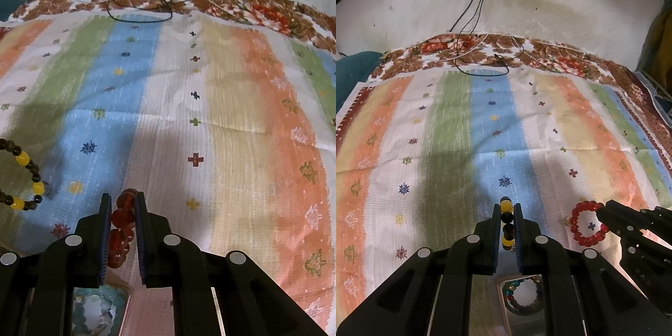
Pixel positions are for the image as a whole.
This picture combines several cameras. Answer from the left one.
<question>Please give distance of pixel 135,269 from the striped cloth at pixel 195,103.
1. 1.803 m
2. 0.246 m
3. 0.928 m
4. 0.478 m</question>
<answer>2.</answer>
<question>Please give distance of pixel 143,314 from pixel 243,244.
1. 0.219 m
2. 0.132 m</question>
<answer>2.</answer>
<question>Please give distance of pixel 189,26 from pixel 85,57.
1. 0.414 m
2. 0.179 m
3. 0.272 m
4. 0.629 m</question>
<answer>3.</answer>
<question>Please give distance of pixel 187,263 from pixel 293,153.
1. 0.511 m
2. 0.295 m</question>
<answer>2.</answer>
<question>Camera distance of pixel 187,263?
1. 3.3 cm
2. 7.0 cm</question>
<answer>2.</answer>
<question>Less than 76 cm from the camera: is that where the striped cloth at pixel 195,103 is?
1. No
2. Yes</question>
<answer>2.</answer>
